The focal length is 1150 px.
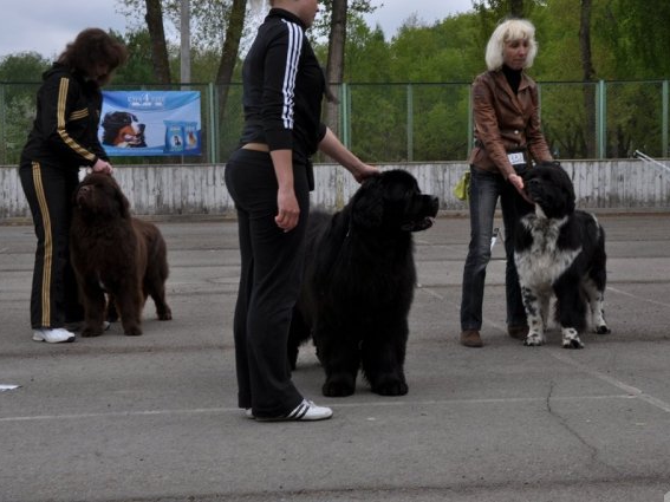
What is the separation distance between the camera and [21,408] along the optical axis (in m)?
6.40

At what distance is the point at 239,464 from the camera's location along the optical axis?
5018 mm

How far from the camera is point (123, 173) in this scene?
2679cm

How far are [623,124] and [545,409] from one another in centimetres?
2258

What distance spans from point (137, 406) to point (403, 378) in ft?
4.90

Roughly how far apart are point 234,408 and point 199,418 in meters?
0.30

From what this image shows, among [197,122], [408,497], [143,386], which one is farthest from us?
[197,122]

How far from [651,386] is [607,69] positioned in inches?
1789

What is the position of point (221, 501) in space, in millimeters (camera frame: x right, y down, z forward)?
(-442, 977, 4503)

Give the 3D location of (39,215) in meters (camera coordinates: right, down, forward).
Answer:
(-2.24, -0.27, 8.76)

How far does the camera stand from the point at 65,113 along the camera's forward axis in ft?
28.3

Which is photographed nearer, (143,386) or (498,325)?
(143,386)

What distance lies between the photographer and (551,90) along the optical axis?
2822 cm

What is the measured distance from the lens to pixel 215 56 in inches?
1585

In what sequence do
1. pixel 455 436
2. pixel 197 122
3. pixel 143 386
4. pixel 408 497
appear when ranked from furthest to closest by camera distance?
pixel 197 122 → pixel 143 386 → pixel 455 436 → pixel 408 497

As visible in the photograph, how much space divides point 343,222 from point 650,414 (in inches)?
75.1

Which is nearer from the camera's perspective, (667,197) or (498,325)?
(498,325)

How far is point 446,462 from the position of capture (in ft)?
16.4

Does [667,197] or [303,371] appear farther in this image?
[667,197]

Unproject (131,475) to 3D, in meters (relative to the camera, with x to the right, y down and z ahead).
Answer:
(-0.86, 0.95, 4.90)

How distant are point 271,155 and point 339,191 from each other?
21.4m

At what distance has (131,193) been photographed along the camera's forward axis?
26.8m

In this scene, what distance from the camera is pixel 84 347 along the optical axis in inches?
335
